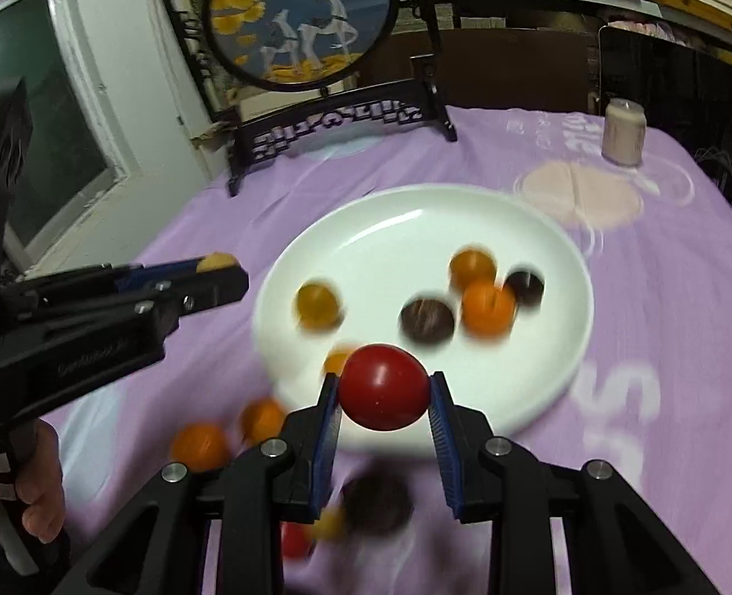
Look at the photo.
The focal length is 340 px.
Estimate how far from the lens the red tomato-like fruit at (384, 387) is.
I'd say 105 mm.

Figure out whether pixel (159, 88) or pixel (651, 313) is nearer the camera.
Pixel (651, 313) is closer to the camera.

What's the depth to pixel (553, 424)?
I'd estimate 180 mm.

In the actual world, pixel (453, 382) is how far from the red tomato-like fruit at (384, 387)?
About 123 mm apart.

